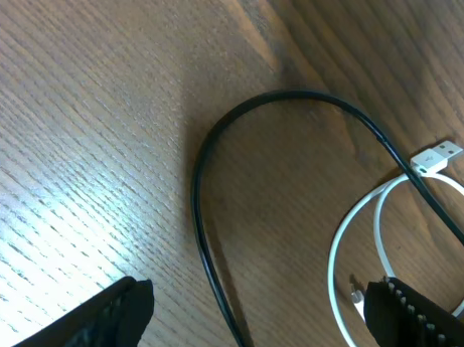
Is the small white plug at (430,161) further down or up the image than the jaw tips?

up

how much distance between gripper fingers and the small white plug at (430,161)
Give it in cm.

13.5

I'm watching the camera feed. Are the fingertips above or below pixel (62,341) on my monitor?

above

